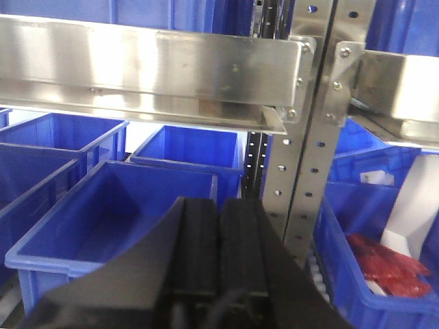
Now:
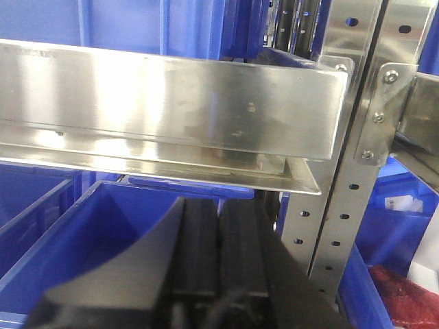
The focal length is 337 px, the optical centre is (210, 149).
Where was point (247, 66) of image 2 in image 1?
[231, 37]
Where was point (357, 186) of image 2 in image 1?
[323, 144]
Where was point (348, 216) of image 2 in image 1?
[317, 170]
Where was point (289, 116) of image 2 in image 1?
[262, 74]
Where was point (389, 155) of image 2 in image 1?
[347, 116]
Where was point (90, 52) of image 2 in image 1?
[118, 28]
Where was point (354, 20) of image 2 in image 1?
[314, 7]
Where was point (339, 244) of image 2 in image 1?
[311, 195]
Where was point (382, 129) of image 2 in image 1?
[340, 95]
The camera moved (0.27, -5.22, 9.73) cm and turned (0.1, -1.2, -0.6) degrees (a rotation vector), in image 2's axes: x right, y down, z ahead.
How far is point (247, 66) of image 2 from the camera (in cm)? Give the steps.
Match in image 1: (231, 37)
Lens distortion: small
Without the rotation = (231, 37) rotated by (-0.1, 1.2, 0.6) degrees = (239, 38)
Shift in y = 38 - 66 = -28 px
Pixels from centre = 38 - 149 = -111 px
Depth = (focal length · move down - pixels from centre · move ahead) / shift = (337 · (-5.22) - (-111) · 9.73) / (-28) = (-1759.14 - (-1080.03)) / (-28) = -679.11 / (-28) = 24.3 cm
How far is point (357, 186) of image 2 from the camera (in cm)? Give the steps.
Match in image 1: (323, 144)
Lens distortion: small
Without the rotation = (323, 144) rotated by (-0.1, 1.2, 0.6) degrees = (331, 146)
Shift in y = 146 - 186 = -40 px
Pixels from centre = 146 - 149 = -3 px
Depth = (focal length · move down - pixels from centre · move ahead) / shift = (337 · (-5.22) - (-3) · 9.73) / (-40) = (-1759.14 - (-29.19)) / (-40) = -1729.95 / (-40) = 43.2 cm
